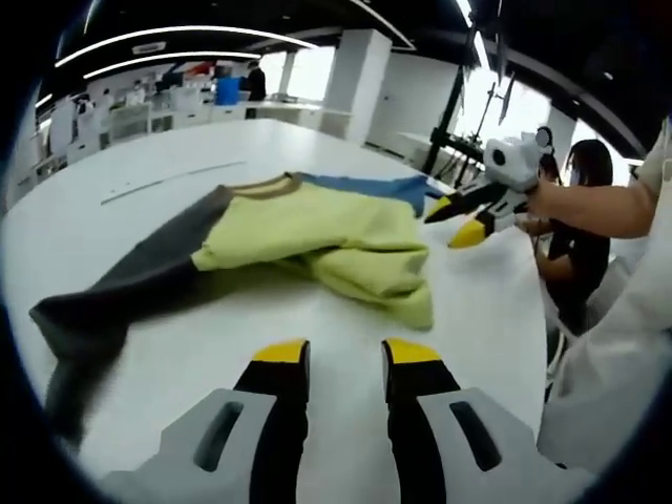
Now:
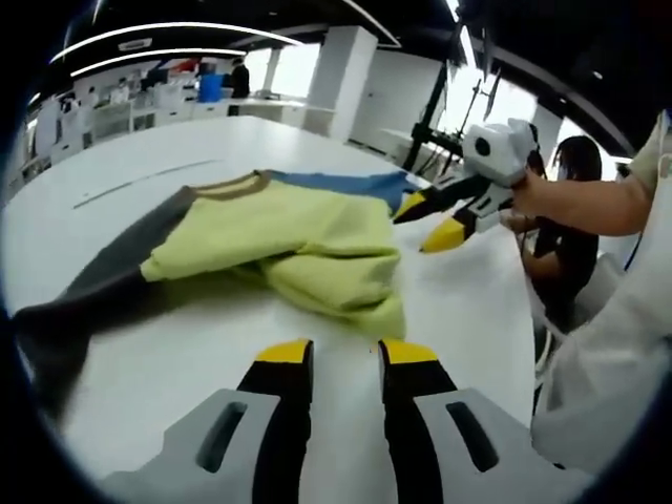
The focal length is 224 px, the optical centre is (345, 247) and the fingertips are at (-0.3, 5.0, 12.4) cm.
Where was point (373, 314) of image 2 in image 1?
[406, 302]
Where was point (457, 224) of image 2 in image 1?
[478, 224]
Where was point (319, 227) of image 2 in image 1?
[358, 225]
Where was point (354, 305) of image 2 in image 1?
[392, 292]
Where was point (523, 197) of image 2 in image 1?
[535, 202]
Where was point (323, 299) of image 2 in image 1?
[367, 287]
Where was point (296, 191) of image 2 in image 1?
[328, 193]
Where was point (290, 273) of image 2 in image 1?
[335, 265]
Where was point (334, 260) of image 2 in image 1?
[373, 254]
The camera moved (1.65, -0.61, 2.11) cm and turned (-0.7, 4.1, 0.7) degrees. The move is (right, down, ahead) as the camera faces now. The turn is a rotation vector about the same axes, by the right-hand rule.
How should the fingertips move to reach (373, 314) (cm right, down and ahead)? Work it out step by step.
Same point in image 1: (406, 302)
Lens distortion: too large to triangulate
Depth by eye ≈ 13.8 cm
Right of the camera ≈ 1.8 cm
Down from the camera ≈ 4.3 cm
Offset = (right, down, depth) - fingertips = (1.8, 4.3, 13.8) - (-0.3, 5.0, 12.4) = (2.1, -0.7, 1.4) cm
Between the fingers? maybe
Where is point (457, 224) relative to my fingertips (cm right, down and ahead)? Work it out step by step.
Same point in image 1: (478, 224)
Lens distortion: too large to triangulate
Depth by eye ≈ 20.5 cm
Right of the camera ≈ 11.3 cm
Down from the camera ≈ -2.4 cm
Offset = (right, down, depth) - fingertips = (11.3, -2.4, 20.5) - (-0.3, 5.0, 12.4) = (11.6, -7.4, 8.1) cm
Between the fingers? no
